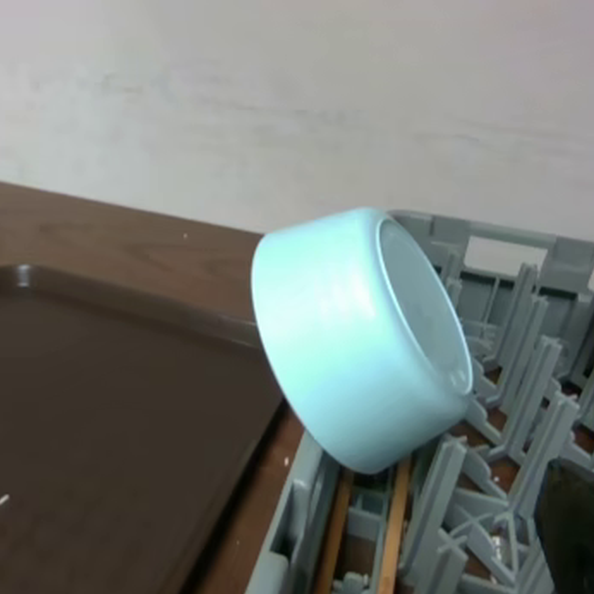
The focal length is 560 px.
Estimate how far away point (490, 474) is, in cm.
33.0
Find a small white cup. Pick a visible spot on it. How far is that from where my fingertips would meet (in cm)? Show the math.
Where the fingertips would meet: pixel (252, 511), depth ≈ 9.5 cm
Small white cup: pixel (356, 318), depth ≈ 20.2 cm
Ahead = object depth − fingertip depth = 20.2 − 9.5 = 10.7 cm
Right of the fingertips ≈ 3.7 cm
Down from the fingertips ≈ -3.1 cm
Total distance = √(ahead² + right² + down²) = √(10.7² + 3.7² + (-3.1)²) = 11.7 cm
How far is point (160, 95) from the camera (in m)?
0.617
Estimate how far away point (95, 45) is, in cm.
61.7
